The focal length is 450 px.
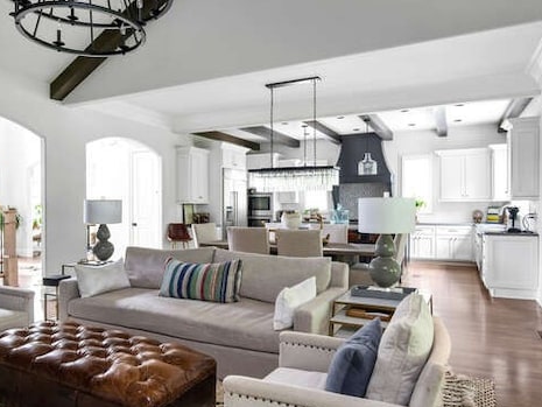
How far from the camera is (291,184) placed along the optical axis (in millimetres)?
6596

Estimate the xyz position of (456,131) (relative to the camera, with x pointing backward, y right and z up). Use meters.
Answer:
(-9.51, 3.77, 1.47)

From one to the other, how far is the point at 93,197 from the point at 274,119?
189 inches

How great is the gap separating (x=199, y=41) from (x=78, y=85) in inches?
75.3

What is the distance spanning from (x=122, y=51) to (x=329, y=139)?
289 inches

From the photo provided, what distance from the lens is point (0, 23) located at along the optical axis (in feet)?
14.1

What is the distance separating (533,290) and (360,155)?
467 centimetres

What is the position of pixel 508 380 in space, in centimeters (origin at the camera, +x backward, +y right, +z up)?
(-323, 164, -123)

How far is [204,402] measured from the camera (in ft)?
7.62

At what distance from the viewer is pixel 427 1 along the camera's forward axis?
3671mm

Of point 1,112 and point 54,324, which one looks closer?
point 54,324

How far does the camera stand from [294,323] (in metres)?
2.88

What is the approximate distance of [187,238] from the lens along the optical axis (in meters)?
7.70

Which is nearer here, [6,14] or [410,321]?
[410,321]

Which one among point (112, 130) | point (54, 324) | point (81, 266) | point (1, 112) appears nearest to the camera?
point (54, 324)

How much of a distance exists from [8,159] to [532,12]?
418 inches

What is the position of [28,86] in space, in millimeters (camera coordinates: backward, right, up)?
(-5190, -2935, 1414)

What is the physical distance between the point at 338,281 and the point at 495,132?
278 inches

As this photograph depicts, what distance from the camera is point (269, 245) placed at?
18.3ft

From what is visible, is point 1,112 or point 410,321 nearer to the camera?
point 410,321

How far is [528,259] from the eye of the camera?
609 centimetres

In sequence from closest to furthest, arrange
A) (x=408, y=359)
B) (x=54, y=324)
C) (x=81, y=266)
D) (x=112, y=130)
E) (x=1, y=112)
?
(x=408, y=359), (x=54, y=324), (x=81, y=266), (x=1, y=112), (x=112, y=130)

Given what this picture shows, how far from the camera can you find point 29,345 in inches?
96.4
